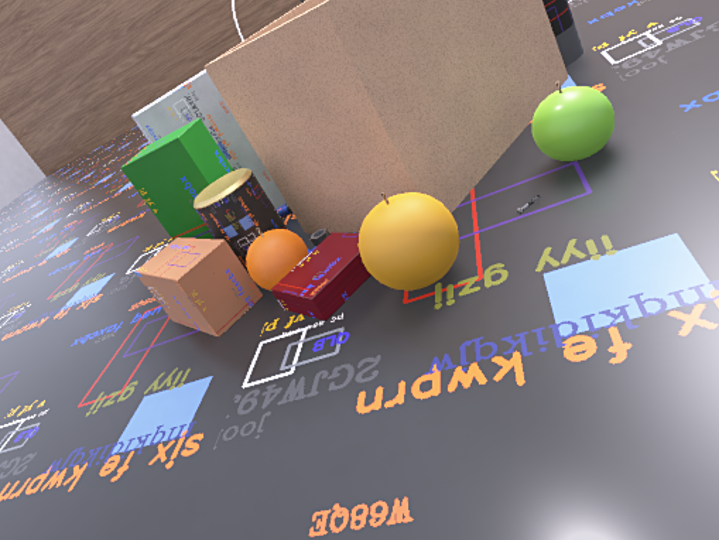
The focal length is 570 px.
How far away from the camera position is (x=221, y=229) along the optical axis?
591 millimetres

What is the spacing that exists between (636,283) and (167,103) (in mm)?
580

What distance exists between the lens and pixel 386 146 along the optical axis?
0.497 meters

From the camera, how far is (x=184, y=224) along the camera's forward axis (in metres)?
0.671

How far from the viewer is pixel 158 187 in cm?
64.7

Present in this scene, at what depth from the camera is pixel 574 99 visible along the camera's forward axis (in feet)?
1.570

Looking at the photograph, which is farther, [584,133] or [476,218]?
[476,218]

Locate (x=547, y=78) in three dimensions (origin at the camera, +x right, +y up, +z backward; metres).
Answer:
(0.210, 0.216, -0.652)

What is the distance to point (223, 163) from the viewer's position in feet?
2.221

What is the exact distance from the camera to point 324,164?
567 millimetres

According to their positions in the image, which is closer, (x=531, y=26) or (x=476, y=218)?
(x=476, y=218)

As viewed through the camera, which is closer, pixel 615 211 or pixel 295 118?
pixel 615 211

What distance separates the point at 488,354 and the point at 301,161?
12.13 inches

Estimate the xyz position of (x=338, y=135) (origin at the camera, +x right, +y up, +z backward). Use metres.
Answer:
(-0.020, 0.126, -0.524)

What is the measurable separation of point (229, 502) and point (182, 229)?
0.389m

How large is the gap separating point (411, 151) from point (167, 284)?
0.898 ft

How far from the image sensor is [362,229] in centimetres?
44.9
